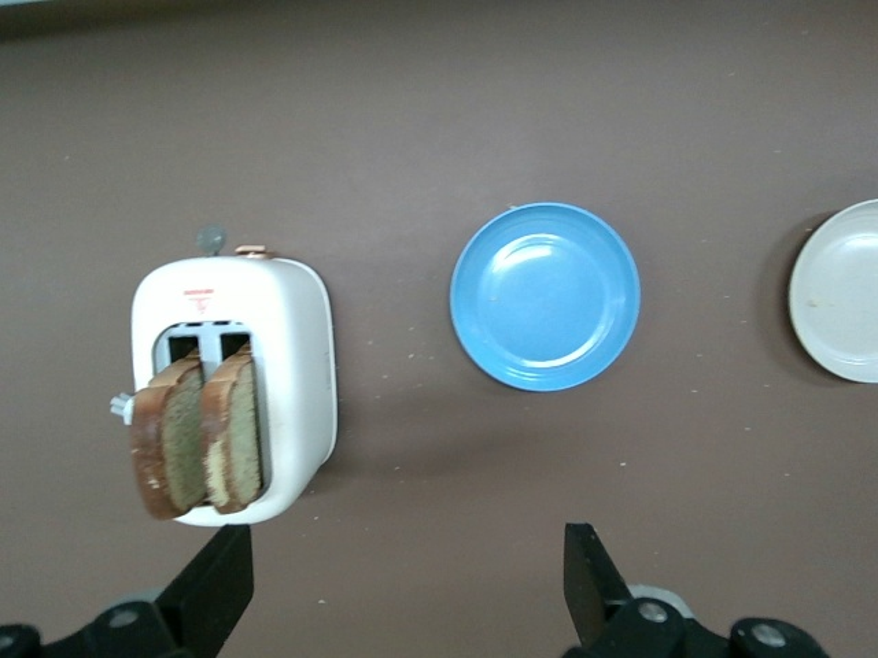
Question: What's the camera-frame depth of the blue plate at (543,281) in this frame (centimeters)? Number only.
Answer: 57.3

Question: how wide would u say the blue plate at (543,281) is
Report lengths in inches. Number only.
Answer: 7.8

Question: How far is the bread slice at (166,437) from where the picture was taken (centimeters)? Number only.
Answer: 36.1

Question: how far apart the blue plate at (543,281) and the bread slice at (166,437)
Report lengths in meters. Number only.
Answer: 0.387

